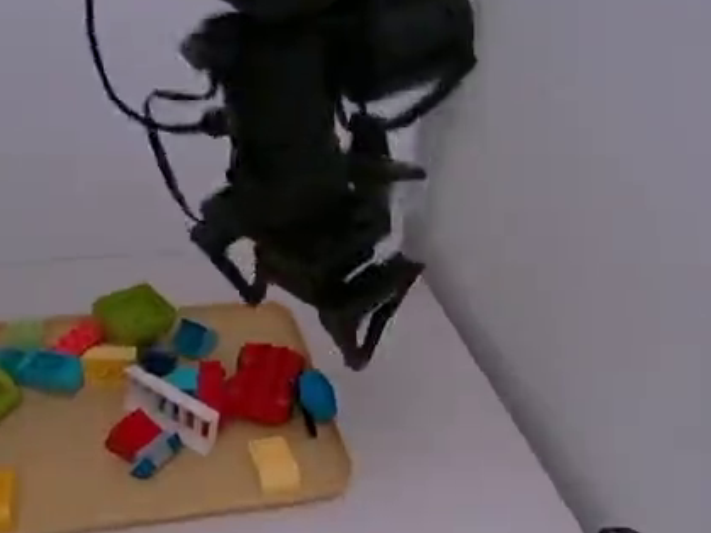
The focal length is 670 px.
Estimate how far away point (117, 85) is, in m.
0.700
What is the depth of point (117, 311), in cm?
65.1
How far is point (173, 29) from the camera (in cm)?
67.7
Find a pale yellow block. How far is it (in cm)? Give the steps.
Position in the image: (106, 360)
Edges: (83, 364), (128, 364)
Size in pixels = 128 - 83 = 45 px
Physical size ≈ 4.1 cm
Distance = focal length · physical size / size in pixels = 670 · 4.1 / 45 = 61.0 cm
